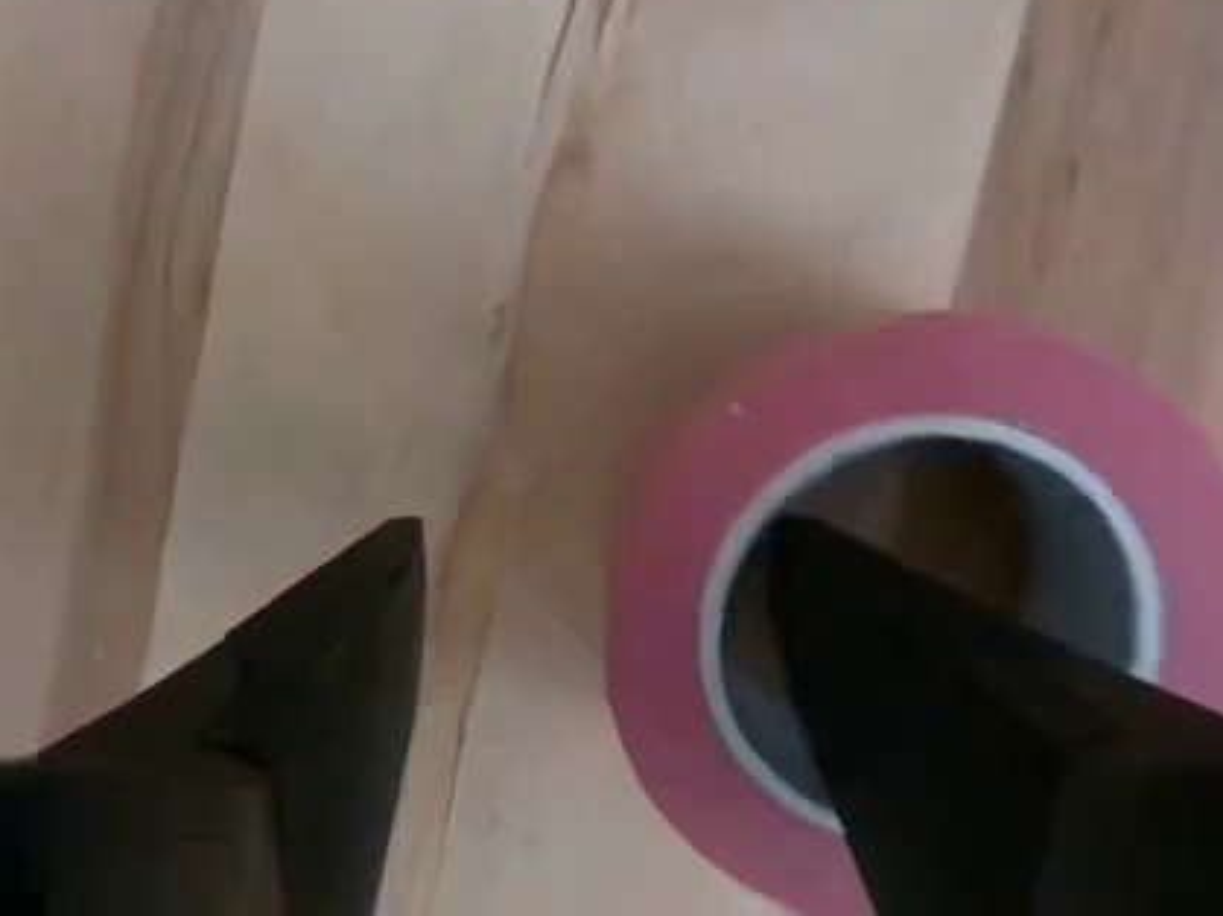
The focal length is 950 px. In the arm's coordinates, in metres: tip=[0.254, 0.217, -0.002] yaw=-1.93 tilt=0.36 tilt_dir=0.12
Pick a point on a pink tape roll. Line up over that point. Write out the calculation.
Pink tape roll: pixel (1171, 485)
Spot straight below the gripper: (614, 551)
Error right in the picture ≈ 0.051 m
Error up in the picture ≈ 0.011 m
Picture right, in the arm's axes = (cos(yaw), sin(yaw)) = (cos(-1.93), sin(-1.93)) = (-0.352, -0.936)
Picture up, in the arm's axes = (-sin(yaw), cos(yaw)) = (0.936, -0.352)
Move = error right × picture right + error up × picture up = 0.051 × (-0.352, -0.936) + 0.011 × (0.936, -0.352) = (-0.008, -0.052) m
Target = tip + move = (0.254, 0.217) + (-0.008, -0.052) = (0.246, 0.165) m
Distance to move = √((-0.008)² + (-0.052)²) = 0.053 m
Lined up before the move (within 0.02 m)? 0.053 ≥ 0.02, so no
